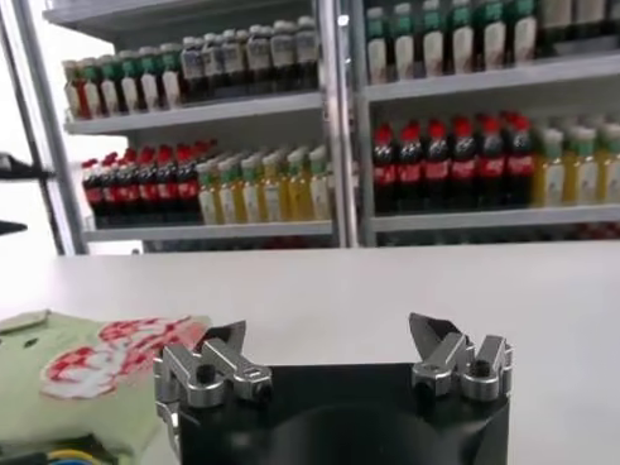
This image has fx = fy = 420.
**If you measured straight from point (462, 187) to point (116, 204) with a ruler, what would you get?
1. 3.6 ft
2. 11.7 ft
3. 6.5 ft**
1.

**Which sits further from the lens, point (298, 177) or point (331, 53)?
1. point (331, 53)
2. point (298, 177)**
2.

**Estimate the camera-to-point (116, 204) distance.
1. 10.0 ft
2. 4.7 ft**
2.

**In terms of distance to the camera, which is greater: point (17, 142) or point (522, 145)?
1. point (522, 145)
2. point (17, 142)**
2.

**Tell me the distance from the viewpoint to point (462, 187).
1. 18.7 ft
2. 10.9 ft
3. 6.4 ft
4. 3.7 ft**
4.

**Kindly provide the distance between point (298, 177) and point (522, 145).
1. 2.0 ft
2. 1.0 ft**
1.

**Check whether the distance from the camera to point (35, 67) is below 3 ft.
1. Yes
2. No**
2.

